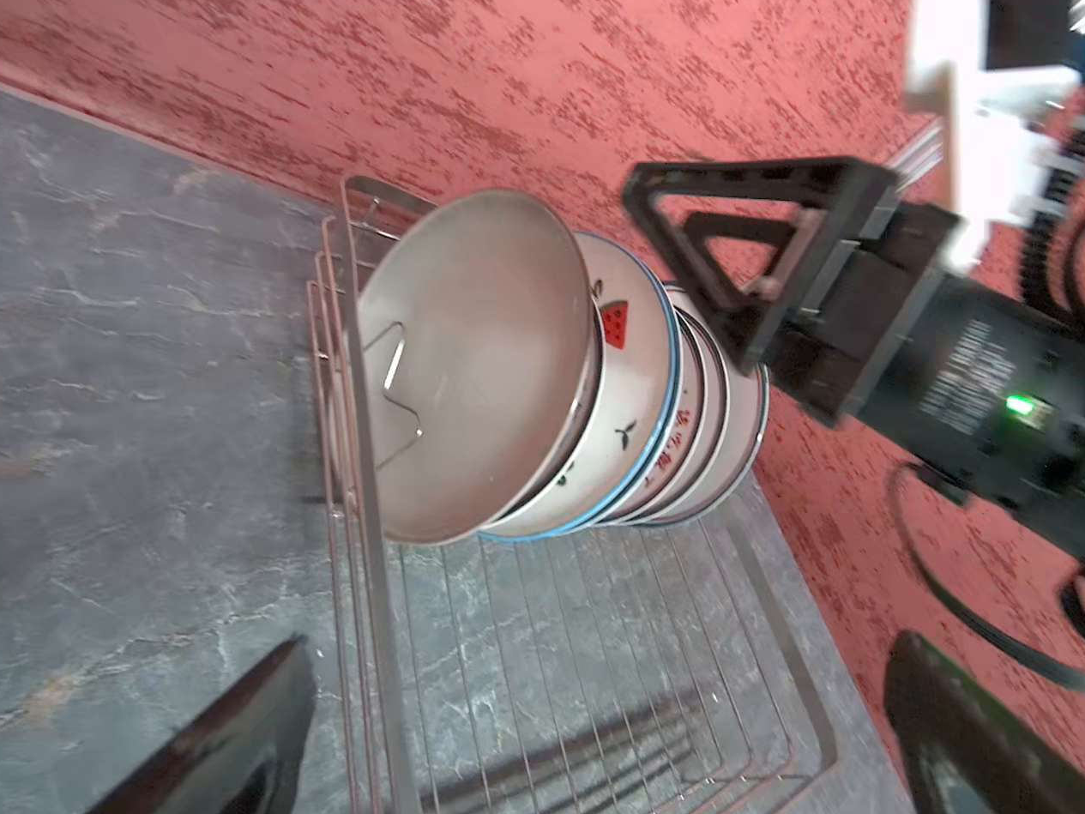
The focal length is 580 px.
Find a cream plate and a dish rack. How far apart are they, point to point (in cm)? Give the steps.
Cream plate: pixel (478, 310), depth ≈ 36.0 cm
Dish rack: pixel (575, 690), depth ≈ 41.1 cm
Difference in the image plane ≈ 25.6 cm
Depth difference = 41.1 − 36.0 = 5.1 cm
Distance = √(difference in the image plane² + depth difference²) = √(25.6² + 5.1²) = 26.1 cm
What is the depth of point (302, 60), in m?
0.446
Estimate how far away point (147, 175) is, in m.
0.412
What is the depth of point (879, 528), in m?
0.759
